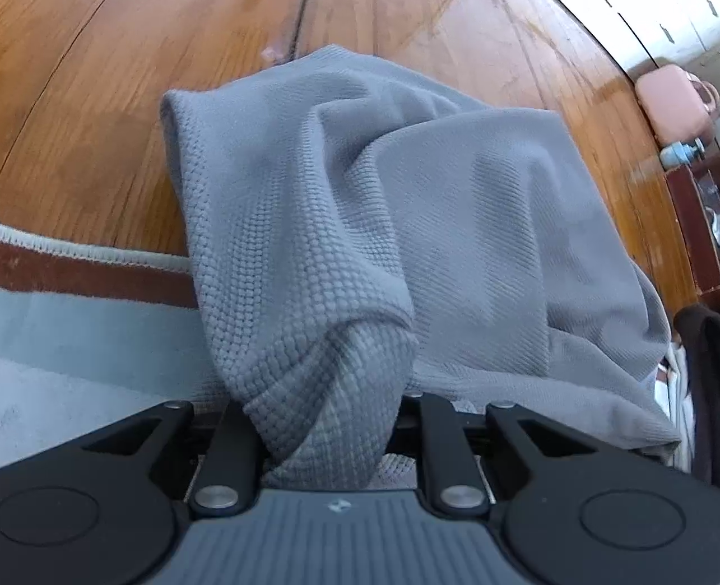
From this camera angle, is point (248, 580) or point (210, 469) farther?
point (210, 469)

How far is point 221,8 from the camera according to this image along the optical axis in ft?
0.776

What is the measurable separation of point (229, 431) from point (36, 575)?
2.12 inches

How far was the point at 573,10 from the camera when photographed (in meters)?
0.946

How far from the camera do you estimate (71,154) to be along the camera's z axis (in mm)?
156

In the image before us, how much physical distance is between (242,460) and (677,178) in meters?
1.214

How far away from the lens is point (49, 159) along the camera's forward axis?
5.85 inches

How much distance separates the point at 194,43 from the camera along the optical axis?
215 mm

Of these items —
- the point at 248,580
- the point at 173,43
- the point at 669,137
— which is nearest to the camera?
the point at 248,580

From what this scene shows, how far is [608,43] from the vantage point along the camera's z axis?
1.023m

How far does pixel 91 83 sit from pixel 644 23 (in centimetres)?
150.0

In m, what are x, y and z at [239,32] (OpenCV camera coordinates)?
(-0.080, -0.178, 0.237)

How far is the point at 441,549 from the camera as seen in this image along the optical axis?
0.164 ft

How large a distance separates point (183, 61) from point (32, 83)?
9.2 cm

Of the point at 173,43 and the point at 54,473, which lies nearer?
the point at 54,473

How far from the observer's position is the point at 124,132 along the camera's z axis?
0.572 ft

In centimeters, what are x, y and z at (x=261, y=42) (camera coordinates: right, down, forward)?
(-6.5, -17.1, 24.4)

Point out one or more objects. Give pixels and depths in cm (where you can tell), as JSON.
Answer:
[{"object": "glossy orange-brown wooden plank floor", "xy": [80, 45], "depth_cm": 17.0}, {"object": "grey waffle-knit garment", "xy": [389, 224]}, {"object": "pale pink bag", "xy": [674, 101]}]
